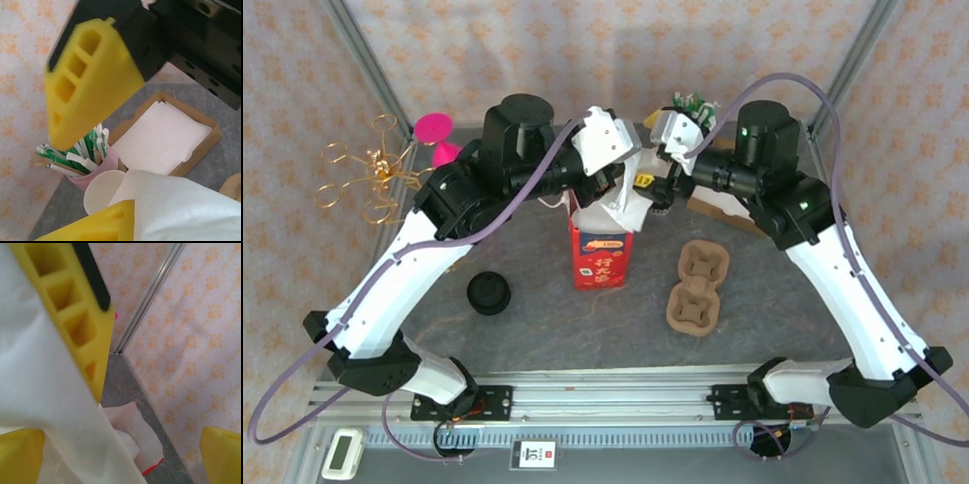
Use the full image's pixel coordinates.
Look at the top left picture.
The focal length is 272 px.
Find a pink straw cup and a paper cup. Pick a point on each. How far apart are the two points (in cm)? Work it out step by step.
Pink straw cup: pixel (83, 160), depth ~ 47.8 cm
Paper cup: pixel (103, 190), depth ~ 45.7 cm
Gap in the image plane ~ 6.2 cm
Depth gap = 47.8 - 45.7 = 2.1 cm
Total distance = sqrt(gap in the image plane**2 + depth gap**2) = sqrt(6.2**2 + 2.1**2) = 6.5 cm
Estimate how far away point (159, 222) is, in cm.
7.1
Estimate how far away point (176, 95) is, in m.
0.80
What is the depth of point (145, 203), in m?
0.08
